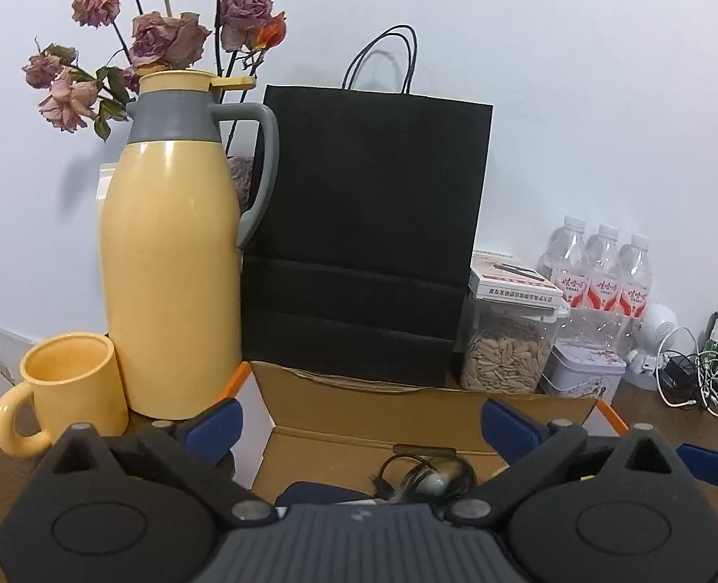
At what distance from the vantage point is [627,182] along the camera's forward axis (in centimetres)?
44.8

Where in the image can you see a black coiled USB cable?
[425, 478]

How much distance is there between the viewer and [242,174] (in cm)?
40.9

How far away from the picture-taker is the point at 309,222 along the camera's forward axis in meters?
0.407

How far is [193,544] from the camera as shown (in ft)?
0.147

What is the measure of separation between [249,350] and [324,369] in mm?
98

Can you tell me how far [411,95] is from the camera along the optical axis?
0.357 m

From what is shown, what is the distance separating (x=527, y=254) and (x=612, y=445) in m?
0.467

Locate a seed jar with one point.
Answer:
[508, 355]

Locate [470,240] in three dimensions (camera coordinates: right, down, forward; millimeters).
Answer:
(117, -54, 381)

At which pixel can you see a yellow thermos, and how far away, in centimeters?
(169,285), 27.9 centimeters

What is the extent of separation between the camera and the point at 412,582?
4.0 centimetres

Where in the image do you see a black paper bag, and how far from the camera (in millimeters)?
(370,235), 402 millimeters

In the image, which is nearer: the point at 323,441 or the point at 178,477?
the point at 178,477

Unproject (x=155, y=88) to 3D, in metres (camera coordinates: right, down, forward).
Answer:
(-0.170, -0.172, 0.248)

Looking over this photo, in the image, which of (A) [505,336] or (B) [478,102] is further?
(B) [478,102]

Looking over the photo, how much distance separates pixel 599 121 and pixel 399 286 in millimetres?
397

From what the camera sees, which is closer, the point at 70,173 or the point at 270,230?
the point at 270,230

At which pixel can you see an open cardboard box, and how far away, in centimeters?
(415, 415), 30.4 centimeters

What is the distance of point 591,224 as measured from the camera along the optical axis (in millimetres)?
475

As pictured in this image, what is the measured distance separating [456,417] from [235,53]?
16.14 inches

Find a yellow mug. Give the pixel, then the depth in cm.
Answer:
(64, 390), 21.5 cm

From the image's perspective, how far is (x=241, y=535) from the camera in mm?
49
